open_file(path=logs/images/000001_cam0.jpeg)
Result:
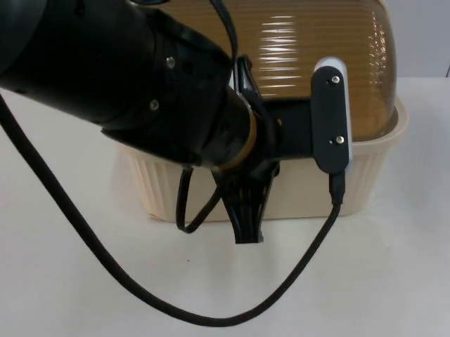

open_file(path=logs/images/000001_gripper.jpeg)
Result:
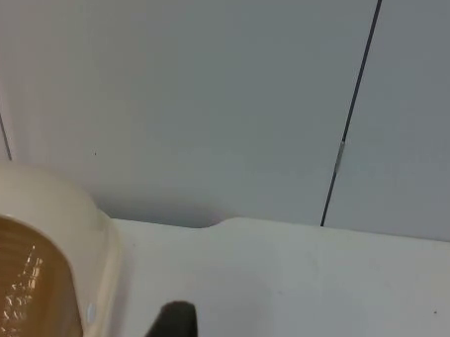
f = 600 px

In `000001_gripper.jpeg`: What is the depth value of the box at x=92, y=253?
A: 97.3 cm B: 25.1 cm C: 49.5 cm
C
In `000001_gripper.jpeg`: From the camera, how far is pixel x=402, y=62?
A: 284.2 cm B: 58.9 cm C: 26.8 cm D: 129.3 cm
B
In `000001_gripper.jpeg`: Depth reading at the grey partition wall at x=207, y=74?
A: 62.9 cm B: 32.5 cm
A
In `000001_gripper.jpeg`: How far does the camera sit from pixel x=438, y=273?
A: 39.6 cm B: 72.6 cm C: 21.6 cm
B
